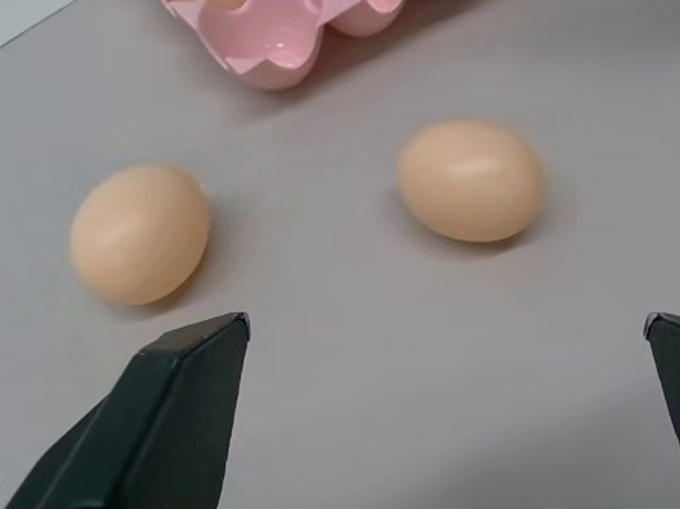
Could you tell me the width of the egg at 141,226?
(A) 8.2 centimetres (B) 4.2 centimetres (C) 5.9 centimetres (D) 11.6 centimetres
B
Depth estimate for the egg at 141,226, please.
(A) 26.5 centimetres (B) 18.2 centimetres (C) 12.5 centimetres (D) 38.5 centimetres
B
